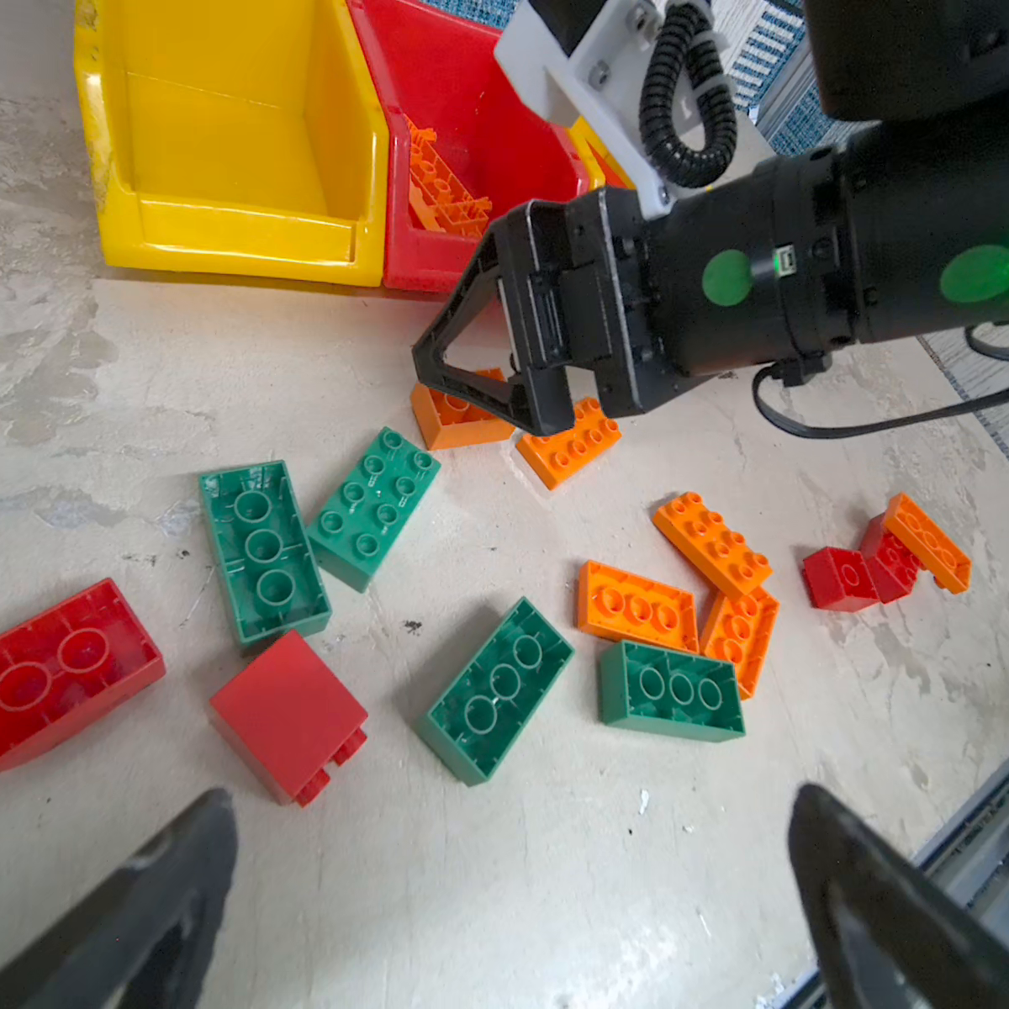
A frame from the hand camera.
Input: Hey, the place where the red lego at pixel (30, 688) is: how would the green brick at pixel (478, 716) have to move to get there, in the camera's left/right, up/down and forward/back? I need it in meters.
Output: 0.129 to the left, 0.028 up, 0.054 back
Input: Is the green lego at pixel (663, 691) farther from the camera than the red lego at pixel (30, 688)? Answer farther if so, closer if not.
Output: farther
Input: Which side of the image would the red lego at pixel (30, 688) move toward on its way to the green lego at pixel (663, 691), the left or the right?
Output: right
Input: Is the green brick at pixel (478, 716) narrow enough to grasp if the fingers open to 0.02 m? Answer yes or no.
Output: no
